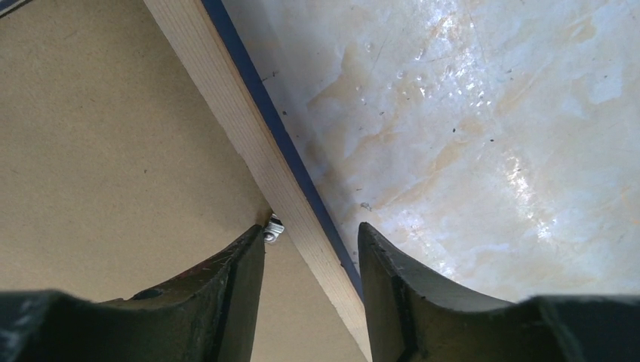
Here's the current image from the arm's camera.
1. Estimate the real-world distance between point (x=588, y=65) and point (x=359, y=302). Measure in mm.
I get 141 millimeters.
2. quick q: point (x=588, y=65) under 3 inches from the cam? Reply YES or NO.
NO.
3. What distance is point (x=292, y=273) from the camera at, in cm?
Looks like 17.7 centimeters.
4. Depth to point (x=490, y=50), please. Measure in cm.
The depth is 11.7 centimeters.
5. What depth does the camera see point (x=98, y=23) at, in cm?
Estimated at 10.8 centimeters.
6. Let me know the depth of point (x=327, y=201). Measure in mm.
Estimated at 154 millimeters.
